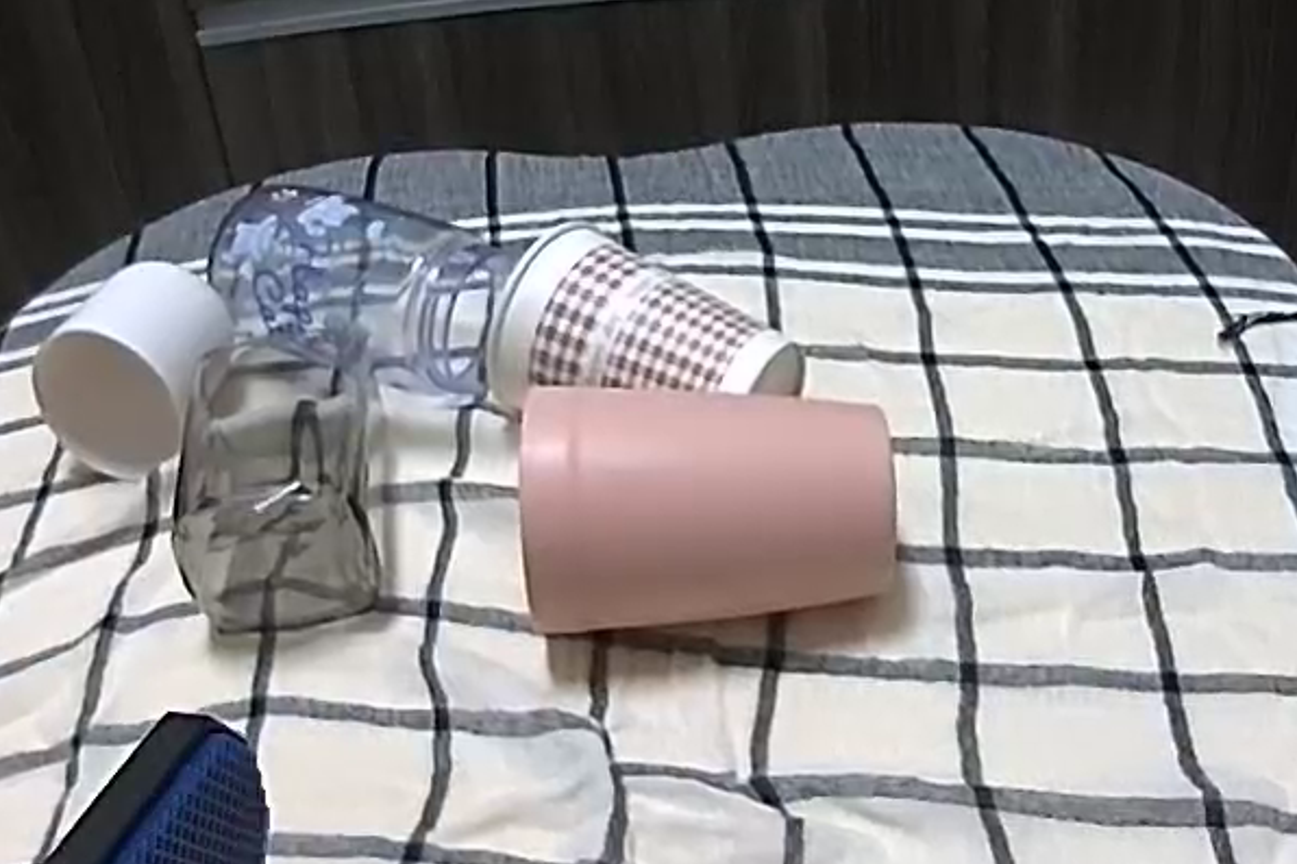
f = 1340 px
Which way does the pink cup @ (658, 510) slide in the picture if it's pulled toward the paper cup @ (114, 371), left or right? Left
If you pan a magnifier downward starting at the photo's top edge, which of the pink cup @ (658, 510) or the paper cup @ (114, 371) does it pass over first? The paper cup
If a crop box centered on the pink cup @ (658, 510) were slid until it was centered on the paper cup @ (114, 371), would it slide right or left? Left
